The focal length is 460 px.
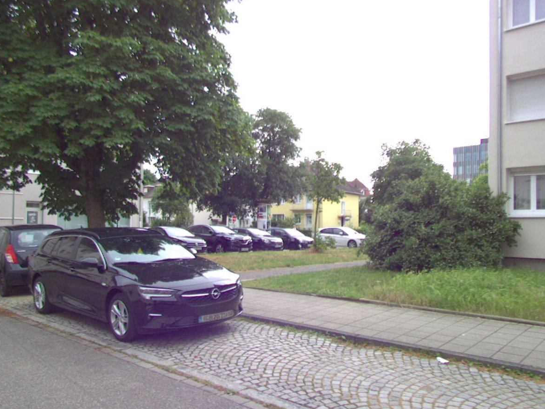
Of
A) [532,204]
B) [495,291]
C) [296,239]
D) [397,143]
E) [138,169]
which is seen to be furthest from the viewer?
[397,143]

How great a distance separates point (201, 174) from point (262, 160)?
98.6 ft

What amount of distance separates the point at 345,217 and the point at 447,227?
55064mm

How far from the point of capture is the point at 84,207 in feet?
58.7

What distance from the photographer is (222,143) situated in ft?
60.1

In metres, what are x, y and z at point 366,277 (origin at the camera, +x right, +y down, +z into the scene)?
(2.47, 1.84, 12.04)

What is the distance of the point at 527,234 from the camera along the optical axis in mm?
13356

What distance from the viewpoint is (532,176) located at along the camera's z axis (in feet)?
44.6

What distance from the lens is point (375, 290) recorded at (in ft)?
30.8

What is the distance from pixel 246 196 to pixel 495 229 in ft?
121

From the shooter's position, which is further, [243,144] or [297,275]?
[243,144]

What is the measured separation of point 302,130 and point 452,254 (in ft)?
133

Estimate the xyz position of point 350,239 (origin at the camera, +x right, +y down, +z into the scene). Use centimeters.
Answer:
(522, 228, 3089)

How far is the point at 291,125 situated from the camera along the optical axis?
2015 inches

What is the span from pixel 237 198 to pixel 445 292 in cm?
4393

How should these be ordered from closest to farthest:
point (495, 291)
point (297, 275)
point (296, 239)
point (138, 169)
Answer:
point (495, 291) < point (297, 275) < point (138, 169) < point (296, 239)

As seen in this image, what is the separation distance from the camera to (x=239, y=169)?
44754mm

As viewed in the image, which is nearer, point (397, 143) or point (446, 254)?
point (446, 254)

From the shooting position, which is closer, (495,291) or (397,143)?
(495,291)

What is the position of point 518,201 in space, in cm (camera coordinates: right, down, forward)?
(764, -7, 1421)

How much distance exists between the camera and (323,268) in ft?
50.8

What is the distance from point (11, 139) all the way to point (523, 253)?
48.9 ft

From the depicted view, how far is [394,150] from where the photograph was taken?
3184 centimetres
